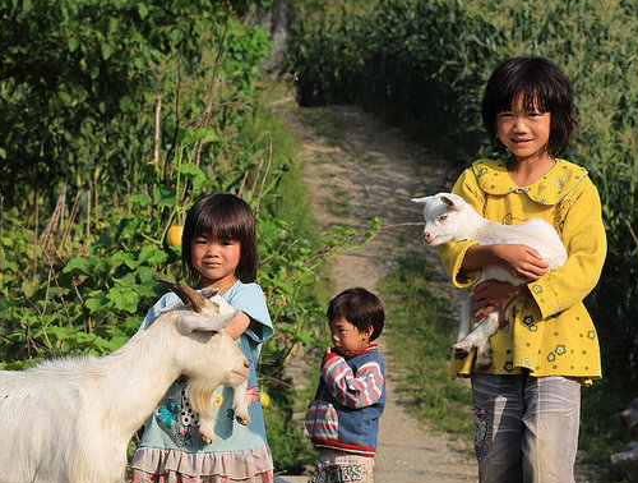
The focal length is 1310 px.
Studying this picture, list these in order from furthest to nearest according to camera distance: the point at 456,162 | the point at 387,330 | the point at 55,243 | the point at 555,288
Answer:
the point at 456,162 > the point at 387,330 > the point at 55,243 > the point at 555,288

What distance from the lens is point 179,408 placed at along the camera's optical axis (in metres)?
4.72

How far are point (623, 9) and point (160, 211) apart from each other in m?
12.7

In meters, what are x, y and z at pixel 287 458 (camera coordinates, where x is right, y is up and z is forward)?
(-0.21, -1.45, 8.80)

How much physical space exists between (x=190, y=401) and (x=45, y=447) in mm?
519

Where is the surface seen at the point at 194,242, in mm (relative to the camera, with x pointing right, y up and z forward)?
(-459, -2, 4839)

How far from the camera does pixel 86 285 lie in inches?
283

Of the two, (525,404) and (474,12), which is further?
(474,12)

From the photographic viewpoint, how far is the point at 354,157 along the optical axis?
60.9 ft

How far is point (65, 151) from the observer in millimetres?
12074

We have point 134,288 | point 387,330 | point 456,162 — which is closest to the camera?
point 134,288

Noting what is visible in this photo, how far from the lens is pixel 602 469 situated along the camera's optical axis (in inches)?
390

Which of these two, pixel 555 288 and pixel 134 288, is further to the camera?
pixel 134 288

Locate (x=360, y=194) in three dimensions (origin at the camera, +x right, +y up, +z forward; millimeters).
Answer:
(523, 587, 16548)

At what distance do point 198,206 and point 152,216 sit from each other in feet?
8.16

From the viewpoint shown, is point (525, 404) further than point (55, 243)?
No

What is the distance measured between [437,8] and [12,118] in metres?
9.74

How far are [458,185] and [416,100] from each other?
1559 centimetres

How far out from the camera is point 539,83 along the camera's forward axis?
4.46 m

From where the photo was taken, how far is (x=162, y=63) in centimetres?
1174

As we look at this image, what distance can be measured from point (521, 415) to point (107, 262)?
3.01 m

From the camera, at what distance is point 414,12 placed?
20.9 meters

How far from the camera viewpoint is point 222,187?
8.05 metres
